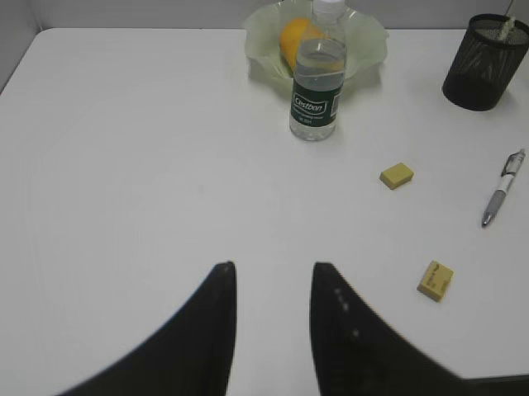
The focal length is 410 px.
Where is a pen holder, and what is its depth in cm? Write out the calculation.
Location: (483, 63)
Opposite edges: (458, 50), (514, 73)
Apparent span = sqrt((514 - 458)^2 + (73 - 50)^2) = 61 px
True span ≈ 7.5 cm
Distance from the camera = focal length * true span / apparent span = 410 * 7.5 / 61 = 50.4 cm
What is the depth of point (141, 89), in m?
0.567
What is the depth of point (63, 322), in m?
0.348
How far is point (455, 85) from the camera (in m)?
0.559
